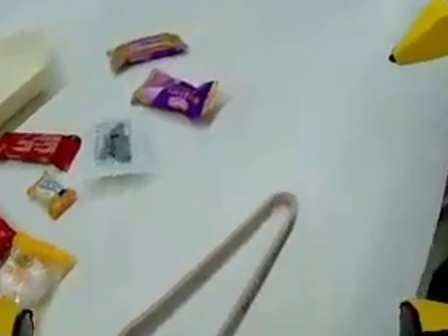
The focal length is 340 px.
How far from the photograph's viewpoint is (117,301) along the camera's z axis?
196mm

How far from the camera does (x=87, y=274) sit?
208mm

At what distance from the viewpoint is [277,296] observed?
0.635 ft

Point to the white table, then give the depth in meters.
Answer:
(330, 127), 0.276 meters

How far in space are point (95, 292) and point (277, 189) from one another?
0.145 m

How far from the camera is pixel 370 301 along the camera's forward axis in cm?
18.5

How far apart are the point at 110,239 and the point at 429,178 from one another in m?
0.247

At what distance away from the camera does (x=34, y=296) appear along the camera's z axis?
0.610ft

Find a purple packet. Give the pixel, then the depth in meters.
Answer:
(178, 95), 0.286 meters

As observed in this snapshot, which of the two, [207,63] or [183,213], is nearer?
[183,213]

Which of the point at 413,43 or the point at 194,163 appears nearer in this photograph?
the point at 413,43

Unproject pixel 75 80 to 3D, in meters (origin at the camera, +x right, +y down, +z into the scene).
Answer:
(-0.167, -0.097, 0.347)

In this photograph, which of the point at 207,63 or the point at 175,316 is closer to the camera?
the point at 175,316

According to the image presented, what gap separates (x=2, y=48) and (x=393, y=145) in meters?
0.500

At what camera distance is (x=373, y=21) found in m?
0.389

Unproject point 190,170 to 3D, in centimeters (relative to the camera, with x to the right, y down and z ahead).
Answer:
(-2.5, 0.2, 25.8)

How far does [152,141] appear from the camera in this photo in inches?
10.99

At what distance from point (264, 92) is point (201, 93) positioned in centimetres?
6.3

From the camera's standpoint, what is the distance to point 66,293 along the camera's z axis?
0.653 ft
